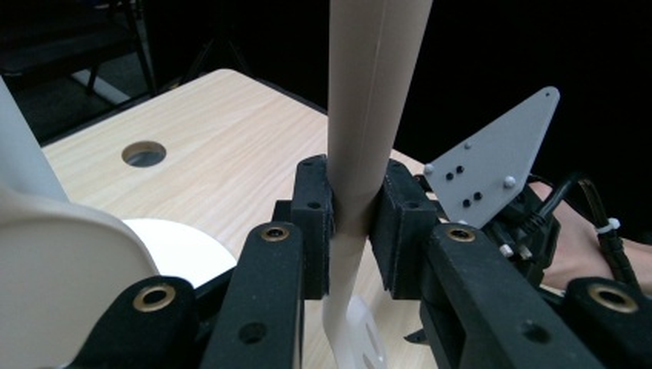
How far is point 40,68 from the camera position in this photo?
2.838 feet

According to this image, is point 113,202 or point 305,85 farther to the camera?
point 305,85

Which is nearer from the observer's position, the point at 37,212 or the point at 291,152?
the point at 37,212

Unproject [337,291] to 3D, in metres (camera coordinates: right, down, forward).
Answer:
(0.005, 0.043, 0.136)

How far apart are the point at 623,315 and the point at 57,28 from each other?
1.30 m

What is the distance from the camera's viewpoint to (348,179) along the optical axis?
8.8cm

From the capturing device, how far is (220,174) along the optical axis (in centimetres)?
41.4

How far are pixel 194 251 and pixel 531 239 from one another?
0.919 ft

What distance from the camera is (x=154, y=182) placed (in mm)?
384

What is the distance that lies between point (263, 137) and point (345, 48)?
432 mm

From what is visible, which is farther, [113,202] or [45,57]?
[45,57]

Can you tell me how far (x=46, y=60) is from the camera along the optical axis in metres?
0.87

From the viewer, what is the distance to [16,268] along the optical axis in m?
0.14

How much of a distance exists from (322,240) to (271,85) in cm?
154.8

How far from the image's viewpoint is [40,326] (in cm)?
15.3

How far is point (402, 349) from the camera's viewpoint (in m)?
0.31

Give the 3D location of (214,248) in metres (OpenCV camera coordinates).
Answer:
(-0.109, 0.062, 0.327)
